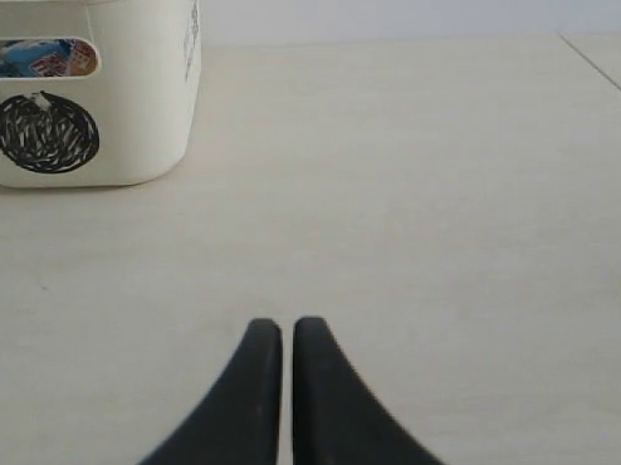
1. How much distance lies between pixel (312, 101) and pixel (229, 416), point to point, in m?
about 0.502 m
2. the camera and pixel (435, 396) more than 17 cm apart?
yes
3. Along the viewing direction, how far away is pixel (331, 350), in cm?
about 10.3 cm
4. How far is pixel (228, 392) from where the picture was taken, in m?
about 0.089 m
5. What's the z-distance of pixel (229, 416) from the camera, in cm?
about 8.2 cm
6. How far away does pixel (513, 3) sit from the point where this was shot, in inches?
about 26.0 in
